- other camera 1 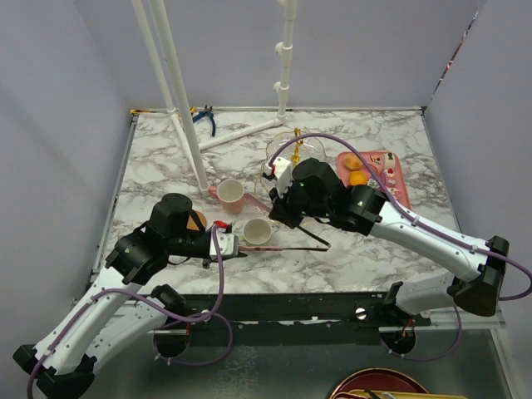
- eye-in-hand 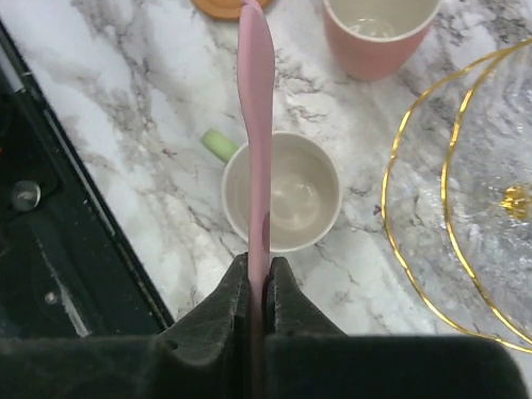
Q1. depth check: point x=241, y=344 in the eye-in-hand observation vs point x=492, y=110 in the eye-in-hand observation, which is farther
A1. point x=492, y=110 in the eye-in-hand observation

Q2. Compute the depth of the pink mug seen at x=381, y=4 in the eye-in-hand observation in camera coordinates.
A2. 13.9 inches

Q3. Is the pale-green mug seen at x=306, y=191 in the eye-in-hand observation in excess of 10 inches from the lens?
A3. yep

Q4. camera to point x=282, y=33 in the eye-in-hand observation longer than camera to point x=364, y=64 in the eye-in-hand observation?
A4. yep

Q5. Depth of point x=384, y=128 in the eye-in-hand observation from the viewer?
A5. 14.6 inches

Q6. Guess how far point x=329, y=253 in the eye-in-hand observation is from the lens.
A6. 14.5 inches

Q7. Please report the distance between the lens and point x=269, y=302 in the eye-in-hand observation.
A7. 3.9 inches

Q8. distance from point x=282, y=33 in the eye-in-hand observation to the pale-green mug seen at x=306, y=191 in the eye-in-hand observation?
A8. 5.9 inches

